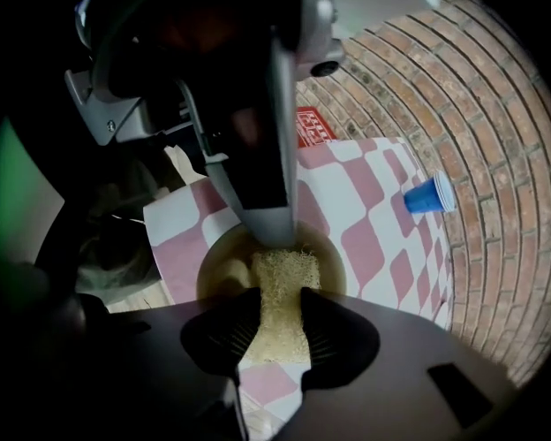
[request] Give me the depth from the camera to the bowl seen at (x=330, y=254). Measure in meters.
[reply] 0.113 m.
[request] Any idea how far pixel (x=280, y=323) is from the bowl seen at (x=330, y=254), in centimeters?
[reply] 7.2 cm.
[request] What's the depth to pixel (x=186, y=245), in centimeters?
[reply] 13.3 cm.
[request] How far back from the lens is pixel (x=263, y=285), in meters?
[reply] 0.103 m.
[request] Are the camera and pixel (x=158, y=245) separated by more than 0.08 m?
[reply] Yes.
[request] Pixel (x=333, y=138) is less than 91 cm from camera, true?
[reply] Yes.
